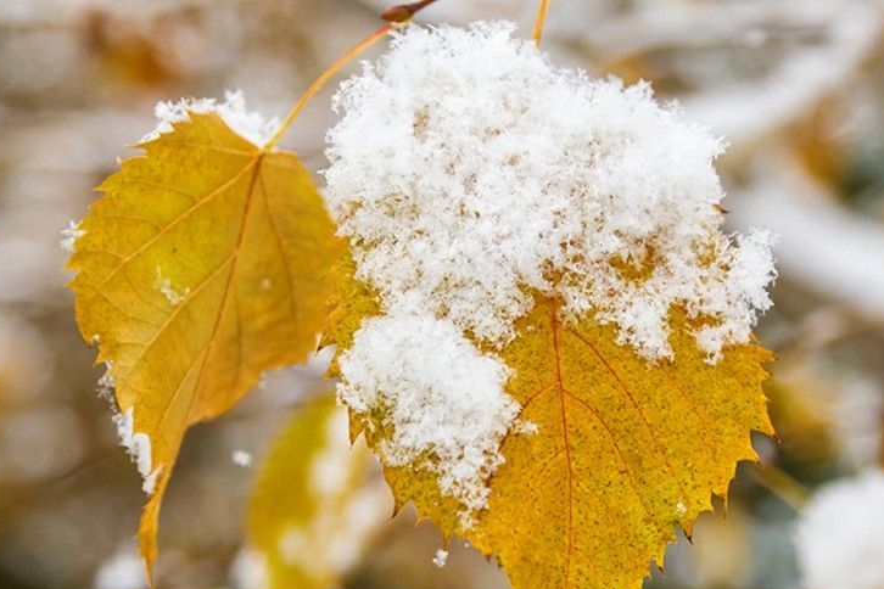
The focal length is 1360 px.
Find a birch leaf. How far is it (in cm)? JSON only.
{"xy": [587, 470], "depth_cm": 10.3}
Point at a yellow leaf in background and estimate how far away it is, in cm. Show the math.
Pixel: (196, 284)
Opposite edges: (147, 564), (235, 134)
Span in pixels = sqrt((235 - 147)^2 + (564 - 134)^2) = 439 px
Actual span: about 3.8 cm
Depth = focal length * actual span / span in pixels = 1360 * 3.8 / 439 = 11.8 cm
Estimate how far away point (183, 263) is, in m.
0.118
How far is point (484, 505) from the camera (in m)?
0.103
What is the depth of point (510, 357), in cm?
10.3
